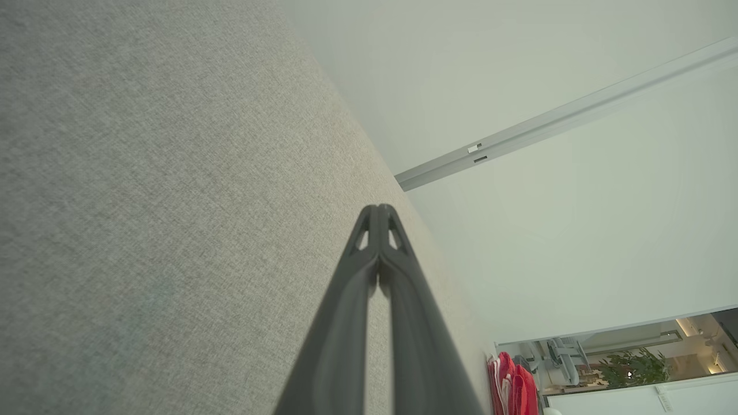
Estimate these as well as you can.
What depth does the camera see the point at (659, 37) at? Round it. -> approx. 53 cm
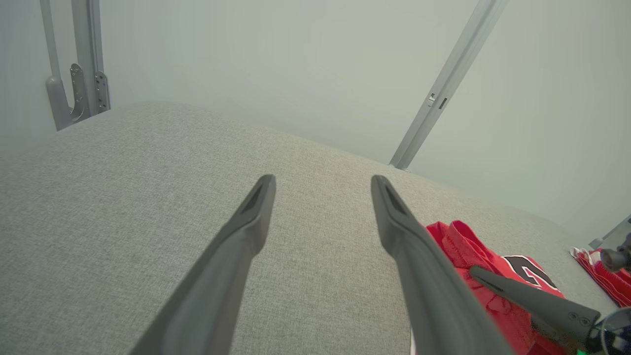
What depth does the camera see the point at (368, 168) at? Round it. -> approx. 45 cm
